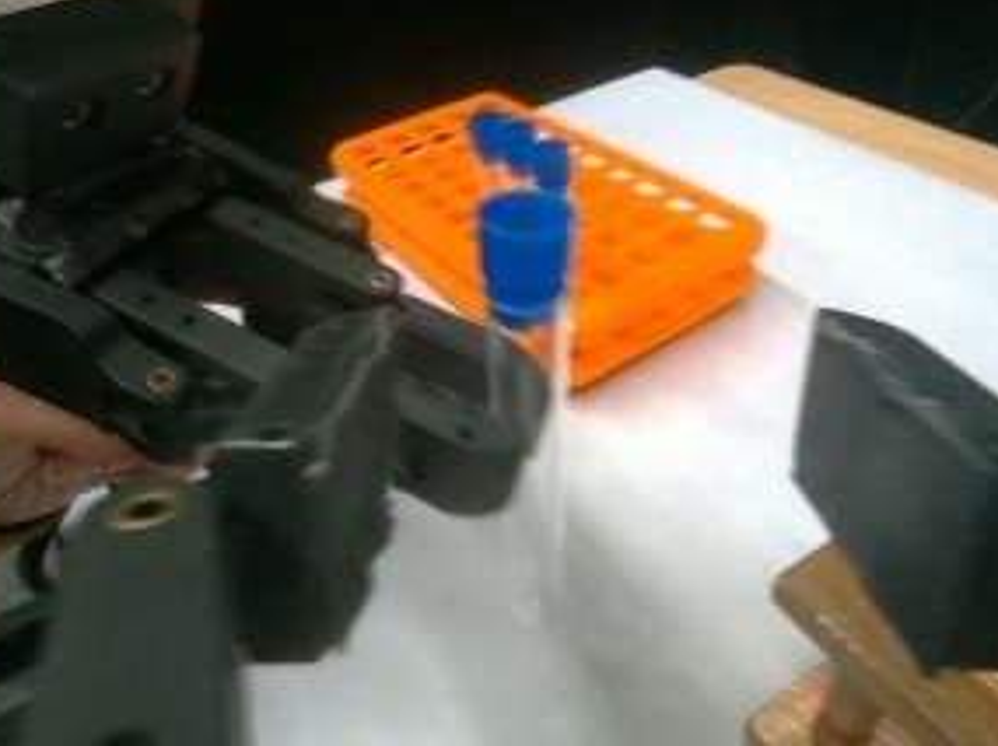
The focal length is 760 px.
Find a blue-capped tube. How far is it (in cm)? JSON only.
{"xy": [527, 218], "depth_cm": 12.2}
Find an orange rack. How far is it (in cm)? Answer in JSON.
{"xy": [667, 243], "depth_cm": 34.7}
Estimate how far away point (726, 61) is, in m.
1.644
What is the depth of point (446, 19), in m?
1.263
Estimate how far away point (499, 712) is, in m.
0.235
